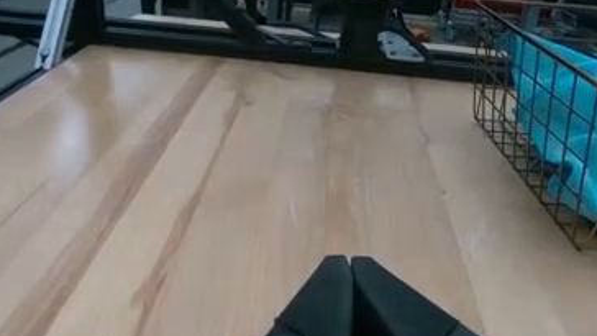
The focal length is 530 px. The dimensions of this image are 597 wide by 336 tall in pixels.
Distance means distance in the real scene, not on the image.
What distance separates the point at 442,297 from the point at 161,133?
0.29 m

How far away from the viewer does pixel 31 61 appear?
2.065 ft

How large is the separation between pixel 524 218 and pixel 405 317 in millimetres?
366

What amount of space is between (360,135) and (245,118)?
0.11 meters

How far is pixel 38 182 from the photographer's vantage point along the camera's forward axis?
15.58 inches

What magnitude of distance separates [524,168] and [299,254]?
0.833 ft

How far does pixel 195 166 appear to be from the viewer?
438mm

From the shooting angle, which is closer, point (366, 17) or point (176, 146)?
point (176, 146)

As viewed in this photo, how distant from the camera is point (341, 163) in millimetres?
463

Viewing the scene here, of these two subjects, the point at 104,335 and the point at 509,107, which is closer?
the point at 104,335

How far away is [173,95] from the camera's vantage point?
1.867ft

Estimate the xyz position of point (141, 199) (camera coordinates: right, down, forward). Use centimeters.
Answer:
(-11.3, 2.3, 38.7)

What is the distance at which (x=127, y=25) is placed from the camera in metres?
0.73

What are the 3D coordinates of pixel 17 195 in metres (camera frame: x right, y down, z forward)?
(-0.200, 0.020, 0.378)

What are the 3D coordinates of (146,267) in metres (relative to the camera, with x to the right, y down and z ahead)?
(-0.091, 0.060, 0.321)

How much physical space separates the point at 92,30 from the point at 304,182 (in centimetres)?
42.8

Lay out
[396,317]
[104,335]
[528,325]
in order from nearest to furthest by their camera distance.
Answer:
[396,317]
[104,335]
[528,325]

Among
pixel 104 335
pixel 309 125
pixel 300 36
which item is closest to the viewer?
pixel 104 335

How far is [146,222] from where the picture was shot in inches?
14.26

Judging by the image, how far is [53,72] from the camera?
1.967 ft

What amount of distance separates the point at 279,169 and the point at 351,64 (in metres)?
0.29

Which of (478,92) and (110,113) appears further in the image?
(478,92)

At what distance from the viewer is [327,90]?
0.62 meters
